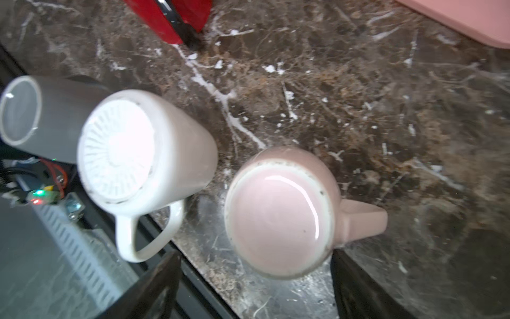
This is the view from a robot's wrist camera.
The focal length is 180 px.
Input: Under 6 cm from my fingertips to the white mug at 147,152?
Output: no
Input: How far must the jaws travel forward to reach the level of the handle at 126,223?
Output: 3.9 cm
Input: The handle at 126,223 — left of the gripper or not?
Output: yes
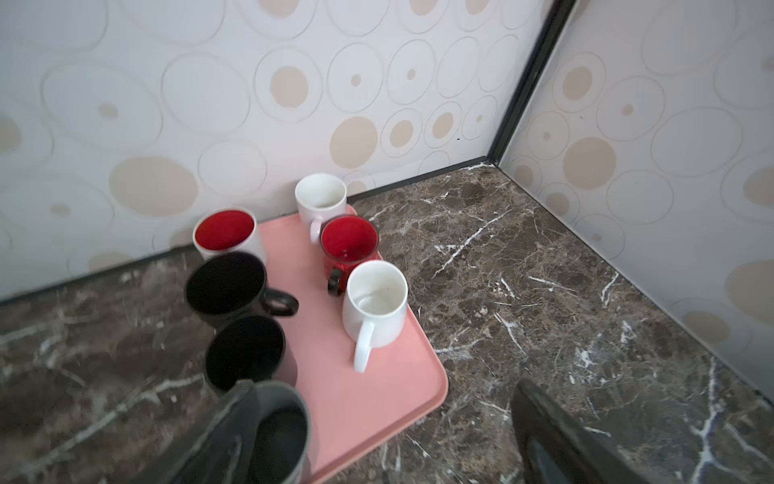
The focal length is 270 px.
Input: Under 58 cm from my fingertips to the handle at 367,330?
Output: yes
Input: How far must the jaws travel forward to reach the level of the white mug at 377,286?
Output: 26.4 cm
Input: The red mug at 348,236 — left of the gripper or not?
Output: yes
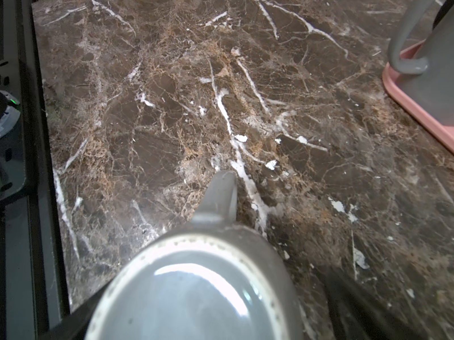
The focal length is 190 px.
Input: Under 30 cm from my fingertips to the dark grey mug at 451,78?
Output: yes
